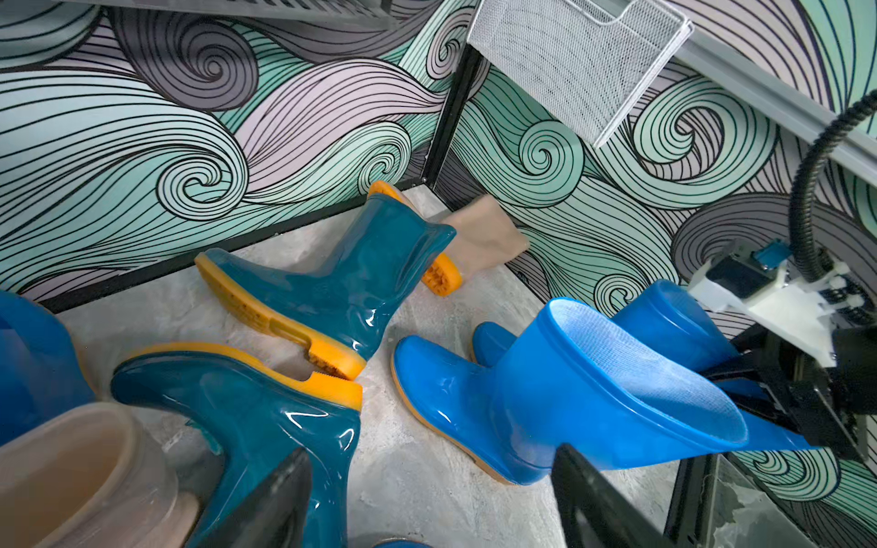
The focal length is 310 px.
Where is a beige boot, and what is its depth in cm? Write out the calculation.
Location: (488, 242)
Edges: (448, 216), (480, 270)
Span in the image = sqrt((480 - 448)**2 + (270 - 216)**2) = 63 px
Physical span ~ 12.3 cm
Distance from the camera = focal length * physical span / span in the image = 310 * 12.3 / 63 = 60.5 cm
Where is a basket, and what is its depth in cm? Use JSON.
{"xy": [586, 60], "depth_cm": 42.1}
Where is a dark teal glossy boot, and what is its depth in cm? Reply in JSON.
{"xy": [266, 413], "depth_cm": 30.6}
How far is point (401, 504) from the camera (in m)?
0.368
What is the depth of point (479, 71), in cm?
60.4
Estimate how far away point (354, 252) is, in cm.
45.5
